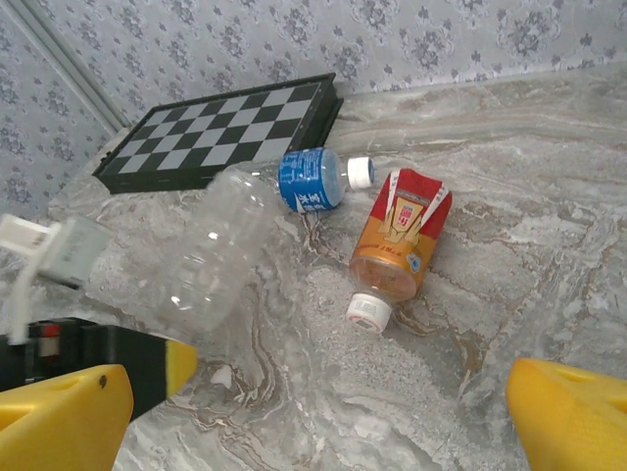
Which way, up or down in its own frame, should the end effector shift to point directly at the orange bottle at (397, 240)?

down

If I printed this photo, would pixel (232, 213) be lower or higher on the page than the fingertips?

higher

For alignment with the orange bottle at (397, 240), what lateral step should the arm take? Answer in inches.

right: 2.4 in

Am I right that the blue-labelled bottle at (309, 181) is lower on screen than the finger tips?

no

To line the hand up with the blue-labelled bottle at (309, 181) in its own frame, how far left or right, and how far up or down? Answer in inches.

left: 0.2 in, down: 1.5 in

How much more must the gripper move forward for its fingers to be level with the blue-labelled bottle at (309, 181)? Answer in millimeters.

about 288 mm

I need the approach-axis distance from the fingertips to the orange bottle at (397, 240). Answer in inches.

about 7.3 in

